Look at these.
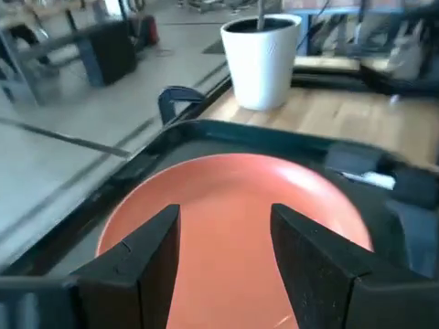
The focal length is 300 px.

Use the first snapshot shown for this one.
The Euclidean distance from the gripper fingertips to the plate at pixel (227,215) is 23.6 centimetres.
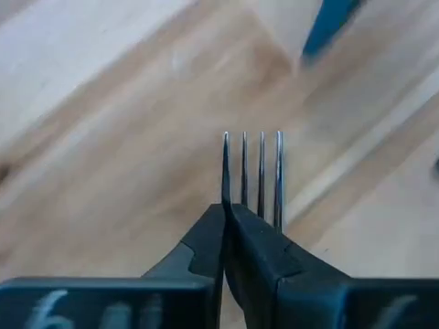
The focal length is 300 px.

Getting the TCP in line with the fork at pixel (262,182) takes 1.2 centimetres to the right and 1.2 centimetres up.
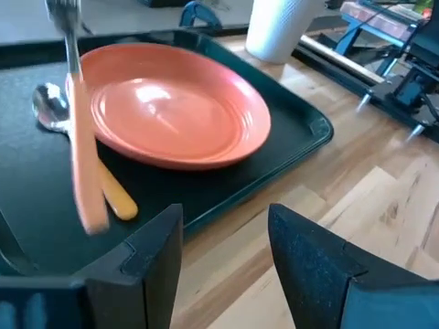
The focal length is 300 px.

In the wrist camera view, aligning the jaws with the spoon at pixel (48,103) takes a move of 18.5 centimetres to the left and 1.0 centimetres up.
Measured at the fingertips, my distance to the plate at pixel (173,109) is 30.5 centimetres.
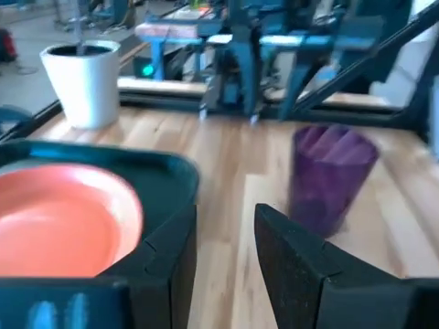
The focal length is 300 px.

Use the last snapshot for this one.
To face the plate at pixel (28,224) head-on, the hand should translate 22.3 centimetres to the left and 13.2 centimetres down.
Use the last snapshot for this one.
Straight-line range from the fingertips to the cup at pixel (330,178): 22.0 centimetres.
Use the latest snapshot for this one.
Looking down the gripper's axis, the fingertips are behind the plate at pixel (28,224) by 21.6 centimetres.
